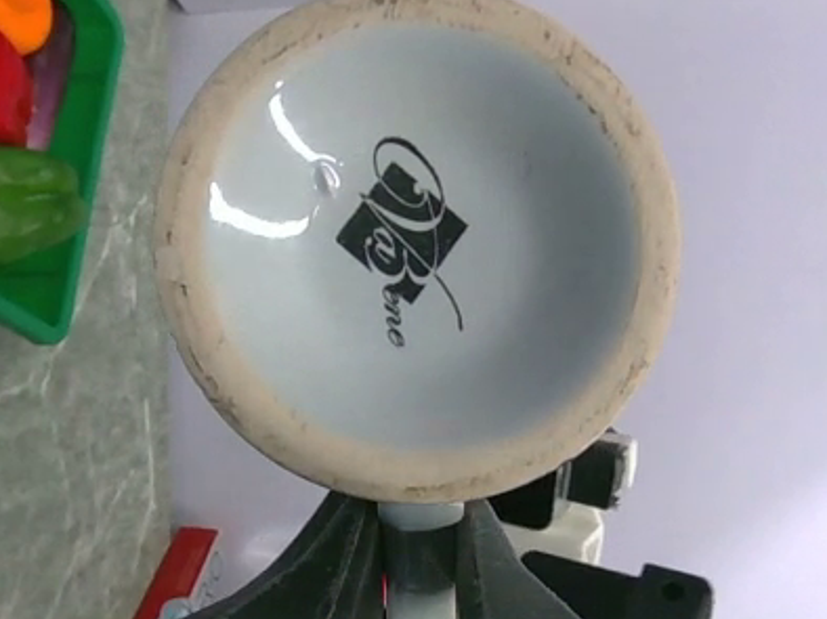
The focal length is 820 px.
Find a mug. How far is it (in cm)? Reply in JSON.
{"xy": [416, 233], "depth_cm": 11.0}
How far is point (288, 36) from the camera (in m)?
0.102
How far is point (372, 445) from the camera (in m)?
0.107
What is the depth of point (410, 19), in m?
0.101
